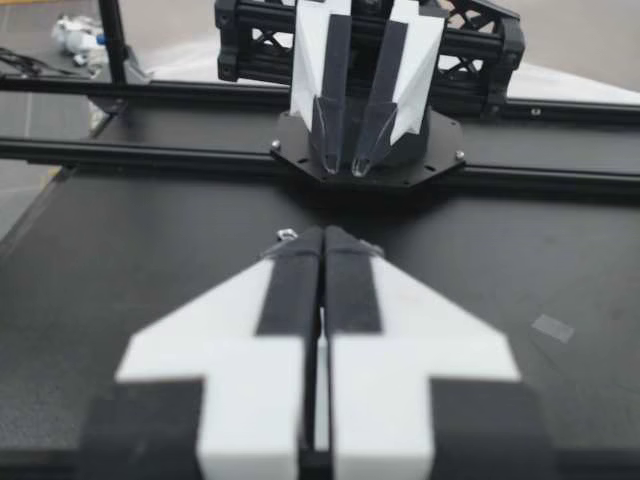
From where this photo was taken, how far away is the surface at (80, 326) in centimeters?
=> 48.7
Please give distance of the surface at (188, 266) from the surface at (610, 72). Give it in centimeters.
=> 64.5
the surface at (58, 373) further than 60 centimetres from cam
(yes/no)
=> No
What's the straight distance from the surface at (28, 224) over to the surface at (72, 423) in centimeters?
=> 25.8
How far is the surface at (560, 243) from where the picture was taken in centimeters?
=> 58.0
